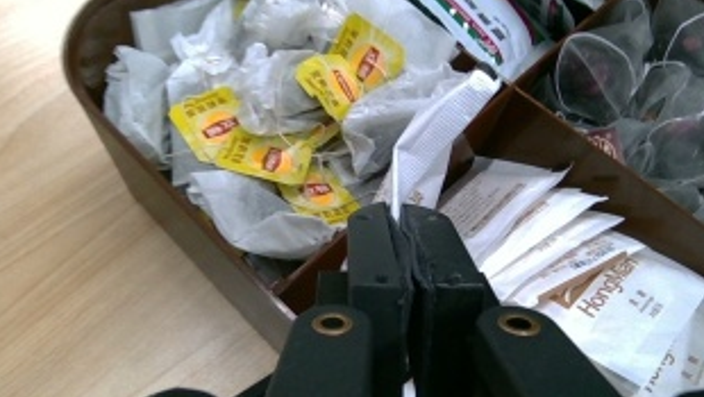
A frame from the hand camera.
Question: Find any yellow-tagged teabags. Give the pixel, then the depth in metres.
Answer: (269,153), 0.185 m

Question: Tell me the distance between the spot at pixel (194,39) and the flat white sachets seen at (598,289).
Answer: 0.185 m

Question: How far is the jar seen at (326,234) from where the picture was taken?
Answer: Not visible

Question: For this image, determine the depth of the spot at pixel (21,298).
Answer: 0.185 m

